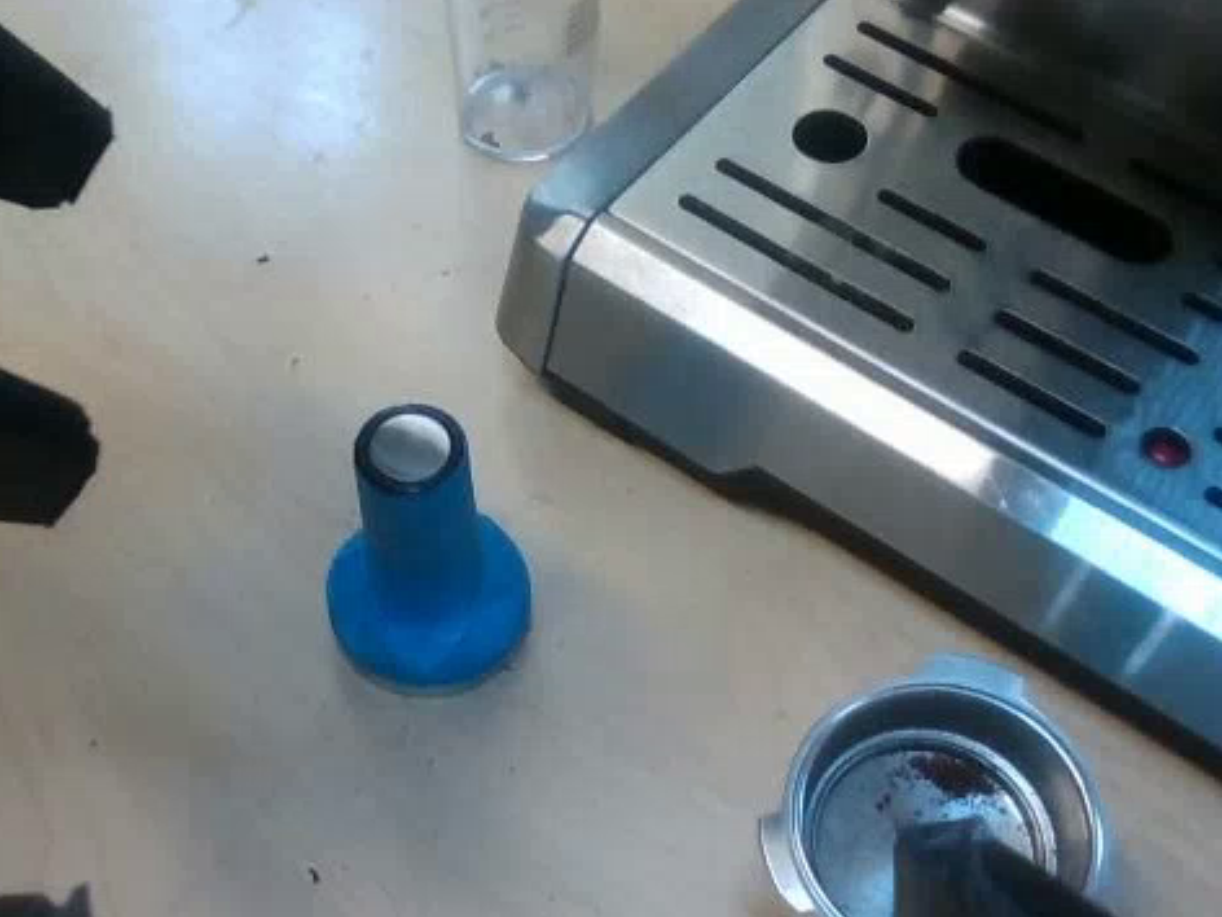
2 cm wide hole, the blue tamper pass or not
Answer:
Nope.
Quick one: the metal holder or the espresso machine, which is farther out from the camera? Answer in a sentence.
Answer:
In this photo, of the espresso machine and the metal holder, the more distant one is the espresso machine.
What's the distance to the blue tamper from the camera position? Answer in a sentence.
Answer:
The depth of the blue tamper is 36.2 cm.
